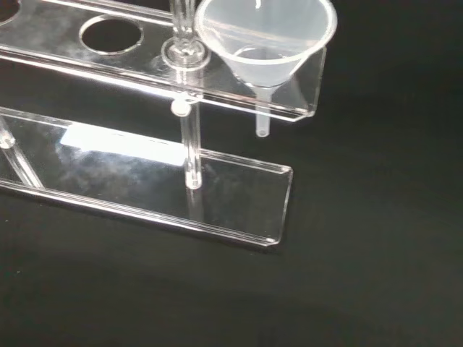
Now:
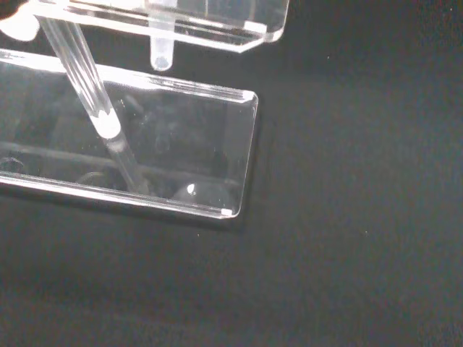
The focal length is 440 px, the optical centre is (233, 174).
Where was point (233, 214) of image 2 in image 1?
[275, 241]
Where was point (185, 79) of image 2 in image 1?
[244, 157]
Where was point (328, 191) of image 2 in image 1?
[340, 233]
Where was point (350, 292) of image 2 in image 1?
[355, 300]
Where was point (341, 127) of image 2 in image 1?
[349, 193]
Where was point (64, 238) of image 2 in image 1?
[160, 249]
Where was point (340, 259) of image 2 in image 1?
[348, 278]
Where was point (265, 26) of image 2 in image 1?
[306, 108]
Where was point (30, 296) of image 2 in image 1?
[137, 285]
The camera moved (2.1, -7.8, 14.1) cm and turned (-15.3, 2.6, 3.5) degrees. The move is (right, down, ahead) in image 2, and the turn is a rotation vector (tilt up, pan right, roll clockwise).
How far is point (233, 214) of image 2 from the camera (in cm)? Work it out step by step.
In image 1: (275, 241)
Lens distortion: small
Without the rotation = (275, 241) rotated by (15.3, -2.6, -3.5) degrees = (255, 121)
Disparity in y = 121 - 214 = -93 px
Pixels from centre = 121 - 174 = -53 px
Depth = (focal length * move down - pixels from centre * move ahead) / disparity = (440 * (-7.8) - (-53) * 14.1) / (-93) = (-3432 - (-747.3)) / (-93) = -2684.7 / (-93) = 28.9 cm
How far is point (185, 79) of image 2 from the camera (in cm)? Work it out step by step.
In image 1: (244, 157)
Lens distortion: small
Without the rotation = (244, 157) rotated by (15.3, -2.6, -3.5) degrees = (219, 35)
Disparity in y = 35 - 79 = -44 px
Pixels from centre = 35 - 174 = -139 px
Depth = (focal length * move down - pixels from centre * move ahead) / disparity = (440 * (-7.8) - (-139) * 14.1) / (-44) = (-3432 - (-1959.9)) / (-44) = -1472.1 / (-44) = 33.5 cm
